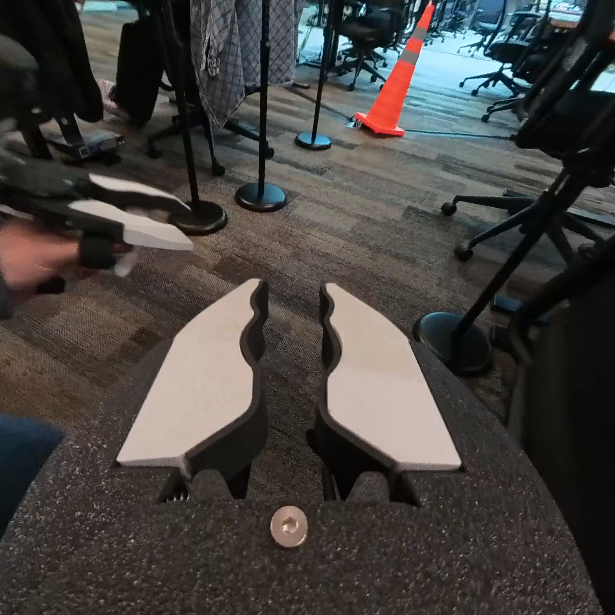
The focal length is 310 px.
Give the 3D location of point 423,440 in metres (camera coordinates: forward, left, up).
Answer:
(0.068, -0.024, -0.028)

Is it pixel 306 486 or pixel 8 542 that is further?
pixel 306 486

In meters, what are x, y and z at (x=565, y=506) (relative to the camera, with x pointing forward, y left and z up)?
(0.326, -0.255, -0.198)

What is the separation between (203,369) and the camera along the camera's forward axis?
0.08m

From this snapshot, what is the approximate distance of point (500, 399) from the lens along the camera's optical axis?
89.4 cm

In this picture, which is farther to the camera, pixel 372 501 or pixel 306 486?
pixel 306 486

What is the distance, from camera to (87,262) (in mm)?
237

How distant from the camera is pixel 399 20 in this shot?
2.98 metres

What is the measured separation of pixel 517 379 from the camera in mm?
518

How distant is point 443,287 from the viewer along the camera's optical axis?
1201 mm

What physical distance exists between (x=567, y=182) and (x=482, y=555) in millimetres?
795

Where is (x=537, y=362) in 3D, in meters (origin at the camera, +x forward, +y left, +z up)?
(0.473, -0.332, -0.079)

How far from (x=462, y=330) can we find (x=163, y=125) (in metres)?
2.10

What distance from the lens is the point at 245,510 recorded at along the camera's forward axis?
5.0 cm

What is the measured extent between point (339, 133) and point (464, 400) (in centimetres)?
252.4

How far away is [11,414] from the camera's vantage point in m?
0.68

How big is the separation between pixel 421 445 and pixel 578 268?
1.845 feet

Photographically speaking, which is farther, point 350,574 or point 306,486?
point 306,486

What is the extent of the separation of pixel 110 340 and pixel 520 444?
0.93 metres

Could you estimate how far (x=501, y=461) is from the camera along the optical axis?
65 mm

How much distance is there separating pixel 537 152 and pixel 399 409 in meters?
3.17
